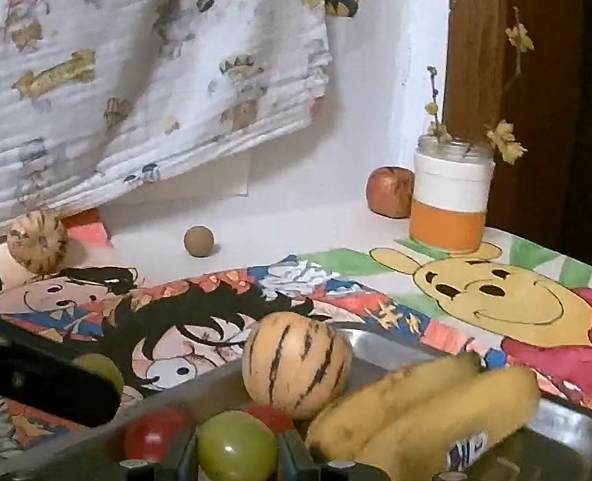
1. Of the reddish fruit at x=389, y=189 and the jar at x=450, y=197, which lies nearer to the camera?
The jar.
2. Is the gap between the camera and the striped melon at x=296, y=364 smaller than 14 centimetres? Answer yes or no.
No.
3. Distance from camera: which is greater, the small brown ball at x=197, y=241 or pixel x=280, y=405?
The small brown ball at x=197, y=241.
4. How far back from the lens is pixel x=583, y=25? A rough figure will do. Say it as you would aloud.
Sixty-one centimetres.
